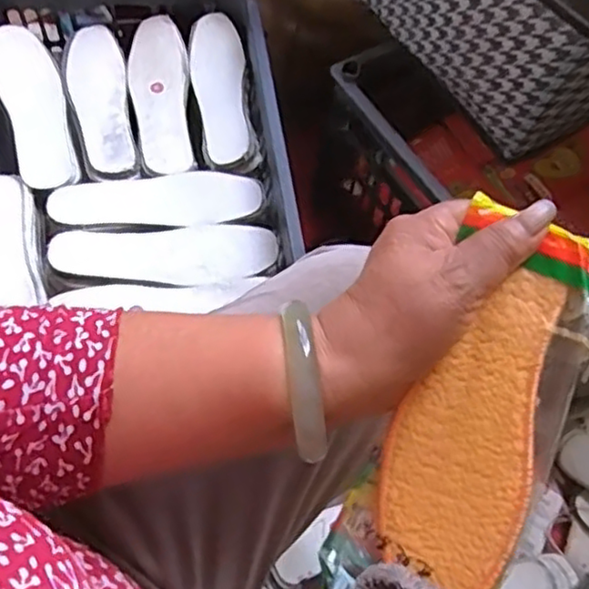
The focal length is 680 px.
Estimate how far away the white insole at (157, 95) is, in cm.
80.1
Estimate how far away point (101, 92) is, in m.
0.790
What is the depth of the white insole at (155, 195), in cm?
73.2
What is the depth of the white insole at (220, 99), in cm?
80.4
